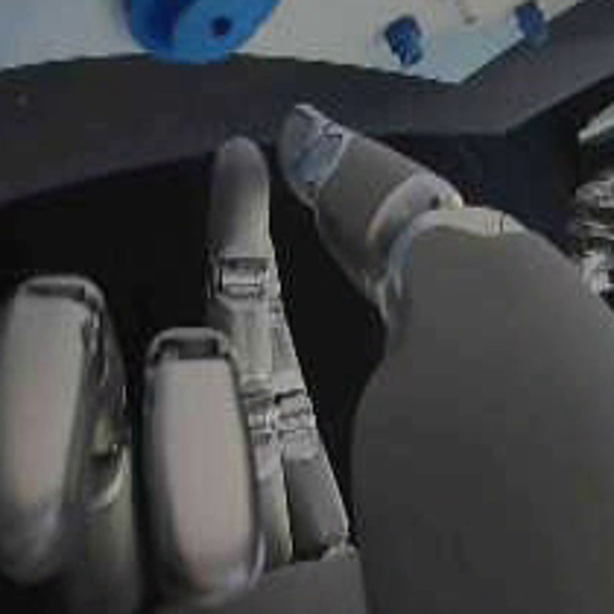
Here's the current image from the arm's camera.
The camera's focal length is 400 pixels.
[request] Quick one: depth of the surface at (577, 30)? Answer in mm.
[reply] 310 mm or so.
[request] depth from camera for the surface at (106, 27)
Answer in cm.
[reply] It's about 13.5 cm away.
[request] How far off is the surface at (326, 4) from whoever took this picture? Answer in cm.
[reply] I'd estimate 18.1 cm.
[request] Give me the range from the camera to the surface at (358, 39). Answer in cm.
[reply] The depth is 22.0 cm.
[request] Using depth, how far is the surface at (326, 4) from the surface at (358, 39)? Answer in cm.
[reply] They're about 4.5 cm apart.
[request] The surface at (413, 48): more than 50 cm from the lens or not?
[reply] Nope
